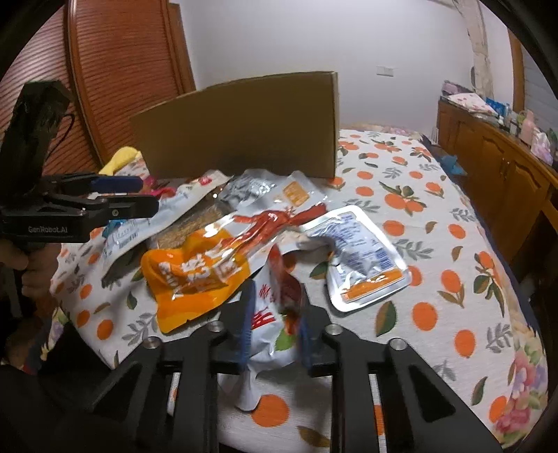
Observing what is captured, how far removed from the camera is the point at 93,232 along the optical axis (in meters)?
0.241

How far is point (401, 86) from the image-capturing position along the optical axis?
141.7 cm

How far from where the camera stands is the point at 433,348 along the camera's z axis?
0.293 ft

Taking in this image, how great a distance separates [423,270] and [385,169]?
165 millimetres

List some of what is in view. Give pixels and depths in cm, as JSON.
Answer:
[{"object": "red-and-white packet", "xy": [272, 321], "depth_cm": 10.6}, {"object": "silver packet", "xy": [366, 251], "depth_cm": 14.1}, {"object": "orange packet", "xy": [195, 275], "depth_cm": 13.7}]

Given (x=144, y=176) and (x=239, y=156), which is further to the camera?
(x=144, y=176)

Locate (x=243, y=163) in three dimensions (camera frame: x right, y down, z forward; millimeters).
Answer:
(-39, -86, 263)

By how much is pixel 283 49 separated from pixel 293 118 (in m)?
2.031

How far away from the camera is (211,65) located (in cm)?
169.7

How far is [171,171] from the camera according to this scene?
30.6 centimetres

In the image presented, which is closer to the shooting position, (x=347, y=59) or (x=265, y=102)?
(x=265, y=102)

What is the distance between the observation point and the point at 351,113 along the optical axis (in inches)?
70.67

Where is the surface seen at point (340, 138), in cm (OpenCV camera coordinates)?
(12.1, -16.5, 34.7)

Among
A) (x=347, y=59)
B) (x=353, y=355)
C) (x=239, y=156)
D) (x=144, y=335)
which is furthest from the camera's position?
(x=347, y=59)

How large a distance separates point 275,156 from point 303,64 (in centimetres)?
199.2

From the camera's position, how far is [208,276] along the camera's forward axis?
13.8 cm

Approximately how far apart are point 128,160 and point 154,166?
0.499m

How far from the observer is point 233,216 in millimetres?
173
